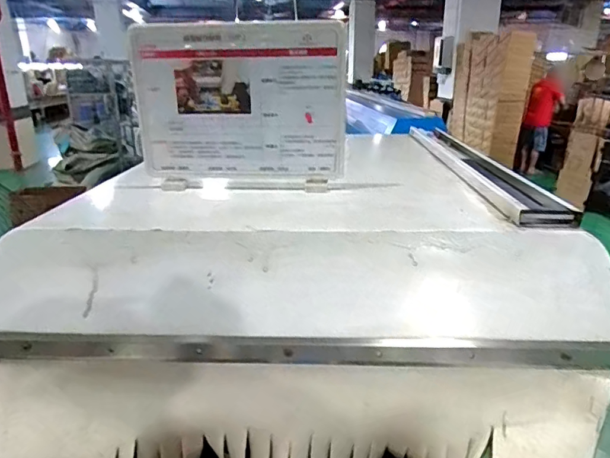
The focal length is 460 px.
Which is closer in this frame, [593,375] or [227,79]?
[593,375]

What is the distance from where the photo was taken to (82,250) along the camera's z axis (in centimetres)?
54.1

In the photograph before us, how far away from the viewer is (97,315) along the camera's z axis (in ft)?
1.75

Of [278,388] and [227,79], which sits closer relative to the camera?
[278,388]

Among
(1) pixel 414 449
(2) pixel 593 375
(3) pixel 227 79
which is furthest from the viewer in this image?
(3) pixel 227 79

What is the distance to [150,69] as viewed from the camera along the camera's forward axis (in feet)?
2.06

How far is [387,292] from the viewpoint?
20.53 inches

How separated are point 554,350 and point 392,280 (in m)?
0.19

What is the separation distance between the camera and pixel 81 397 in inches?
20.98

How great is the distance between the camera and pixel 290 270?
0.53 meters

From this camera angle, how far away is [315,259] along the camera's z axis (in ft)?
1.74

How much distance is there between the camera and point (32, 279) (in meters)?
0.53

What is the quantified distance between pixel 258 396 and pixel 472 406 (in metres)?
0.24

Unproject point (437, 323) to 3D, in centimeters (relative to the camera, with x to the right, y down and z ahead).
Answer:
(14.7, 10.5, 51.7)

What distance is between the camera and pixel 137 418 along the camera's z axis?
0.53m

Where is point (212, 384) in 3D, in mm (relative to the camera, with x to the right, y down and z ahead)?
(-106, 178, 532)

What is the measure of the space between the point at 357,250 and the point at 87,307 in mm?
317

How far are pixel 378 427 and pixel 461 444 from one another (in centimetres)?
9.9

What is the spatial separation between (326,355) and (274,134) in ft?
1.05

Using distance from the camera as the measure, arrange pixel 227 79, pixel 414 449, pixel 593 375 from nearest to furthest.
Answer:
pixel 593 375, pixel 414 449, pixel 227 79

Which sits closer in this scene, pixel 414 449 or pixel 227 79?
pixel 414 449

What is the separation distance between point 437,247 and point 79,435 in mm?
455

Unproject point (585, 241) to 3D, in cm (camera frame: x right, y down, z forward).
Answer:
(31.0, 1.4, 51.3)
